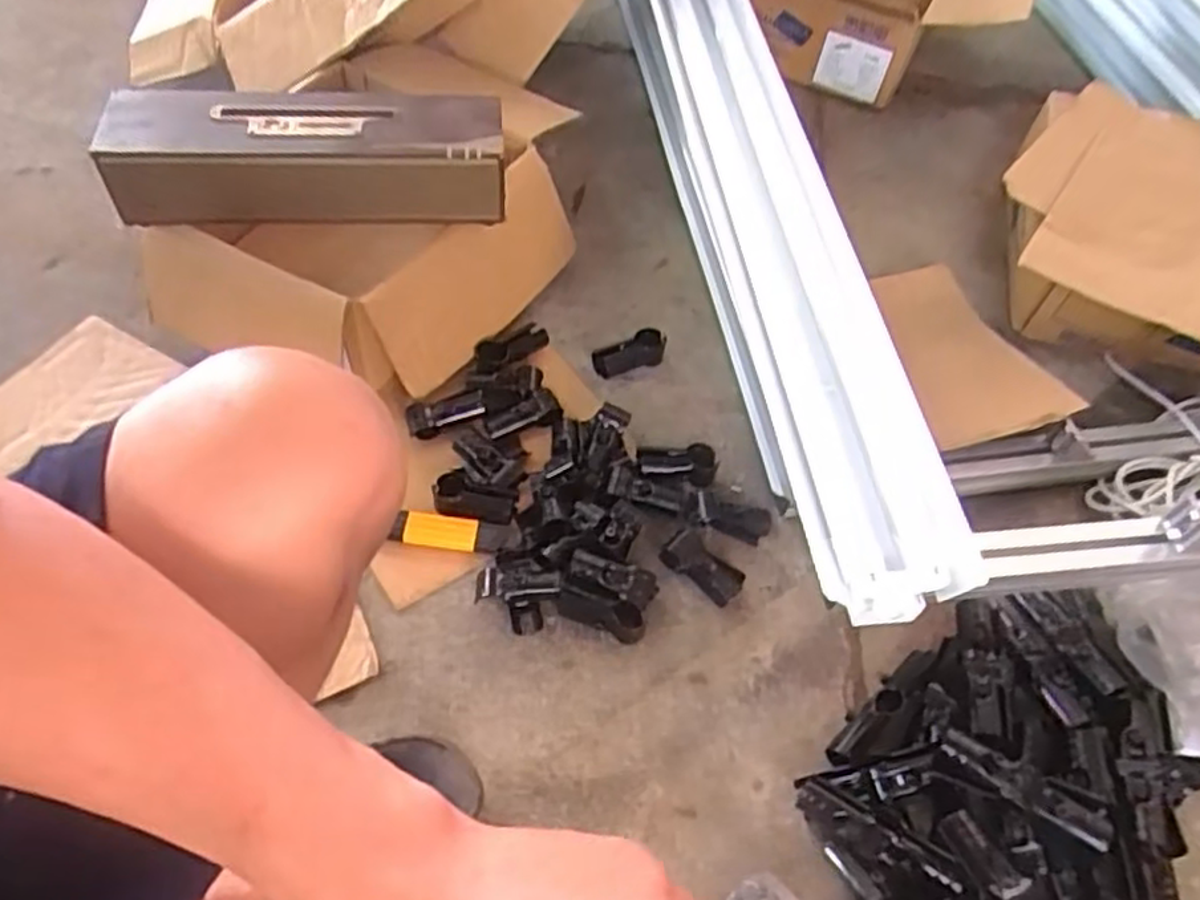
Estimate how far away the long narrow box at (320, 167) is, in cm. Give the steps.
Edge pixels: (89, 156), (504, 156)
Actual span ≈ 41.1 cm
Apparent span = 504 − 89 = 415 px
Focal length ≈ 850 px
Depth = focal length × actual span ÷ apparent span = 850 × 41.1 ÷ 415 = 84.2 cm
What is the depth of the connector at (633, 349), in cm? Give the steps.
Edge pixels: (591, 362), (666, 342)
Actual span ≈ 8.7 cm
Apparent span = √((666 − 591)² + (362 − 342)²) = 78 px
Depth = focal length × actual span ÷ apparent span = 850 × 8.7 ÷ 78 = 94.8 cm
